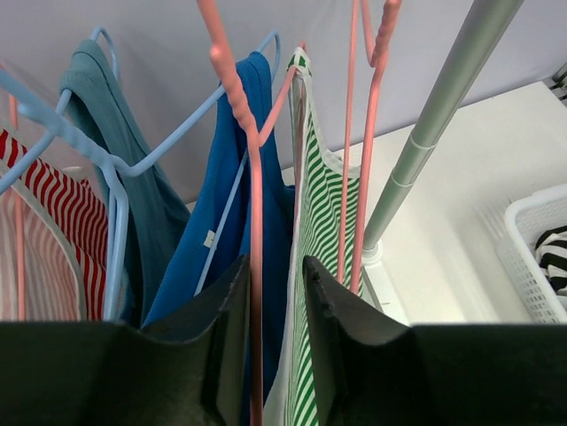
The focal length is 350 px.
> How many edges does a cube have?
Twelve edges
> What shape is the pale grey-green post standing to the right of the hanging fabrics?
It is a long, straight, round pole.
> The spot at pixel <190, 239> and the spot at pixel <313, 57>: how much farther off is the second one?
187 mm
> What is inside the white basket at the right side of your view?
Black-and-white striped fabric
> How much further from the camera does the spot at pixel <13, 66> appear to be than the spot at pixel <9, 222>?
51 mm
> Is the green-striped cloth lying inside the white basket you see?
No, it's hanging up
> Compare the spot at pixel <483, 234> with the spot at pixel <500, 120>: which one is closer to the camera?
the spot at pixel <483, 234>
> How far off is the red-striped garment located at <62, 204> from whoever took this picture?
291 mm
